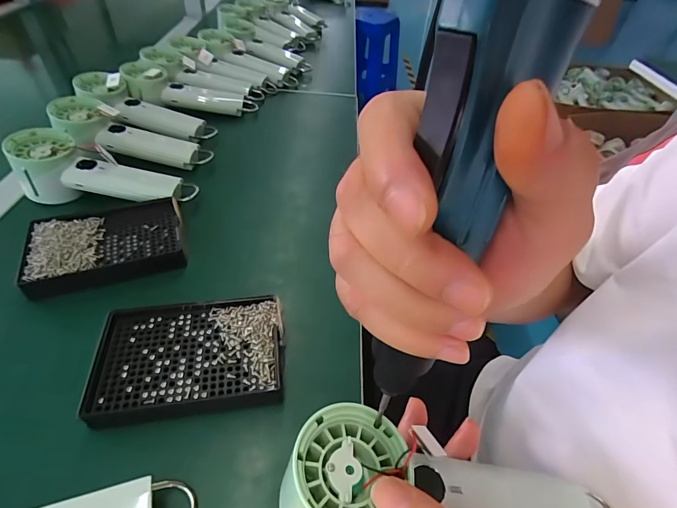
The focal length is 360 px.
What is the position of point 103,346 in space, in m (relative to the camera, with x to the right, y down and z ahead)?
(-0.186, 0.073, 0.289)

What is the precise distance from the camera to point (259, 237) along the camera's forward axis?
41.0cm

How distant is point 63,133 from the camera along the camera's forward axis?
1.390 ft

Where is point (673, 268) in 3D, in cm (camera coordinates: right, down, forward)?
(19.3, 0.8, 21.0)

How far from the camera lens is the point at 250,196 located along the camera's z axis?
46.6 centimetres

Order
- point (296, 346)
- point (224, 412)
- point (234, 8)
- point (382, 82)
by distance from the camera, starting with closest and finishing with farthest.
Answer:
point (224, 412) → point (296, 346) → point (234, 8) → point (382, 82)

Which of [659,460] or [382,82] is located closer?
[659,460]

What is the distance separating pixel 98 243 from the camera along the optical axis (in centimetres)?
36.3

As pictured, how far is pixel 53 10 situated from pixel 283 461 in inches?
54.03

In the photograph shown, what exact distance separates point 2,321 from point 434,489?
0.358m

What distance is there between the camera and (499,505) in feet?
0.663

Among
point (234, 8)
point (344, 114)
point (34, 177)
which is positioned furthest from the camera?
point (234, 8)

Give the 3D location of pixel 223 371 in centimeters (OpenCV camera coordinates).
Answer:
(-9.0, 9.1, 28.3)

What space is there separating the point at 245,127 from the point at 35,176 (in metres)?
0.285

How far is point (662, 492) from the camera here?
0.200 m

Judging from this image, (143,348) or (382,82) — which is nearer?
(143,348)

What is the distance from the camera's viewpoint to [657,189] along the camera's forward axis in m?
0.231

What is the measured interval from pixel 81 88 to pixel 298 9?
0.662m

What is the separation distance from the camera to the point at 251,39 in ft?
2.436

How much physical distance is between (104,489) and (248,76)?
0.635 metres

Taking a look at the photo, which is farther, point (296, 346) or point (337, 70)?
point (337, 70)

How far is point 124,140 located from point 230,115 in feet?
0.602

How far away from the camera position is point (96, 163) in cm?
41.3
